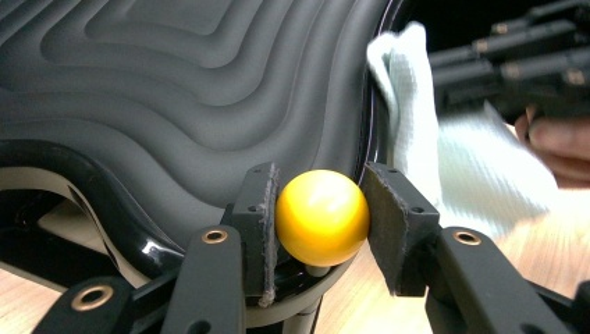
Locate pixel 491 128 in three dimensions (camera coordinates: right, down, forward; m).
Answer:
(0.100, -0.020, 0.153)

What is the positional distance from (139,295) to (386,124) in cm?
13.7

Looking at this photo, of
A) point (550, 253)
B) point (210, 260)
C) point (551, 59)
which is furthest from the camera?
point (550, 253)

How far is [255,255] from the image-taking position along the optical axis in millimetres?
76

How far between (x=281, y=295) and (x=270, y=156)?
0.081 metres

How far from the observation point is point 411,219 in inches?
2.85

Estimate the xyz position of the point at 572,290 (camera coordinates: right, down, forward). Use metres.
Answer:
(0.227, 0.100, 0.246)

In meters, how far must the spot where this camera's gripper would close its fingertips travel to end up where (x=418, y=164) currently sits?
0.057

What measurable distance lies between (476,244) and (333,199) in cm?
3.9

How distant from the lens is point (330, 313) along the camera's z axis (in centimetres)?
20.9

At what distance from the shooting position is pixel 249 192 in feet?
0.276

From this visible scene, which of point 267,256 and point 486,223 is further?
point 486,223

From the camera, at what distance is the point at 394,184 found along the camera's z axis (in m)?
0.087

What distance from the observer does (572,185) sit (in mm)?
184

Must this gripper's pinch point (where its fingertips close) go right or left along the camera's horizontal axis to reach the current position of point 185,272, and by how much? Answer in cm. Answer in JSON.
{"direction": "left", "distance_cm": 3.1}

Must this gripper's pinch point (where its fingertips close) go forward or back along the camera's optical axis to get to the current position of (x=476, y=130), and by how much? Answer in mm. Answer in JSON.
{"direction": "forward", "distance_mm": 40}

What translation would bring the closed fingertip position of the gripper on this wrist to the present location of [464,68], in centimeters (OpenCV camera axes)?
(7.1, -5.5, 3.1)

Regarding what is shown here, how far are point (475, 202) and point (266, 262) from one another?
5.44 inches

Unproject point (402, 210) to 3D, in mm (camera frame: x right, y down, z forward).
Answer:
(27, 11, 75)

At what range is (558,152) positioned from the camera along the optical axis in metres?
0.155

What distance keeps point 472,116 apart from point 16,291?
298 mm

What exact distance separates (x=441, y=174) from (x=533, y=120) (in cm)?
5.1

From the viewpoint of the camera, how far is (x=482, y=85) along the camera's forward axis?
0.464 ft

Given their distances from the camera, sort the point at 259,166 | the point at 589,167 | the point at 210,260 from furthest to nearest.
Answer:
the point at 589,167
the point at 259,166
the point at 210,260

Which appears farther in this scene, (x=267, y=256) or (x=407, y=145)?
(x=407, y=145)

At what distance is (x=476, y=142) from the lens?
0.153m
